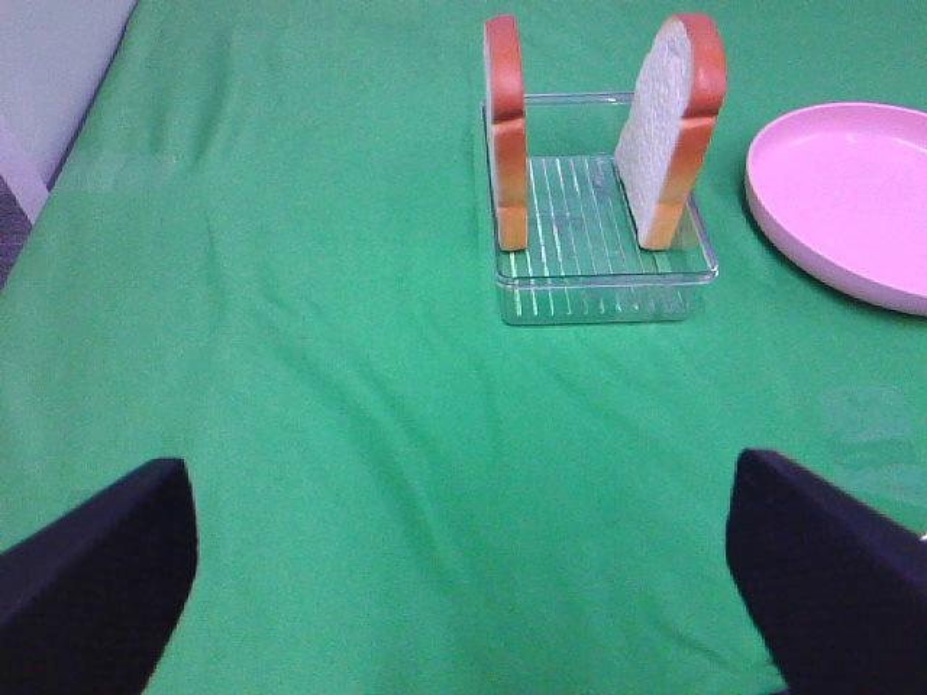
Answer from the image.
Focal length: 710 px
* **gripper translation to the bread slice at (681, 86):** 13.5 centimetres to the right; 4.9 centimetres up; 34.1 centimetres forward
